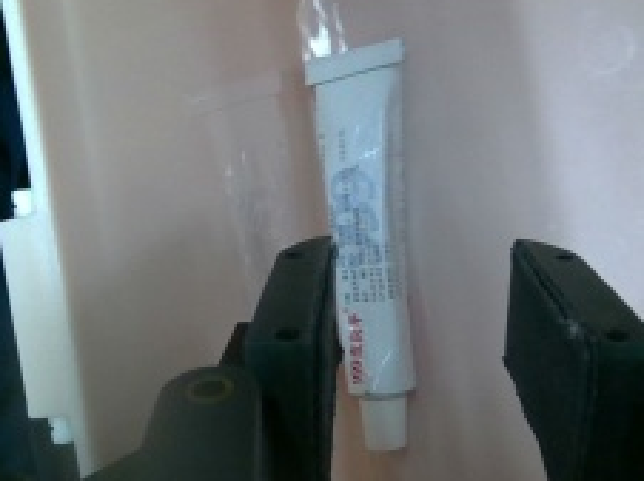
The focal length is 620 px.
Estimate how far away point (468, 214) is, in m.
0.202
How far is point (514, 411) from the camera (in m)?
0.202
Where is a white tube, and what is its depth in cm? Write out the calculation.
Position in the image: (354, 75)
Edges: (354, 51), (368, 449)
Span in pixels = √((368 - 354)² + (449 - 51)²) = 398 px
Physical span ≈ 12.8 cm
Distance from the camera = focal length × physical span / span in pixels = 620 × 12.8 / 398 = 19.9 cm
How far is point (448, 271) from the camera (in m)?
0.204
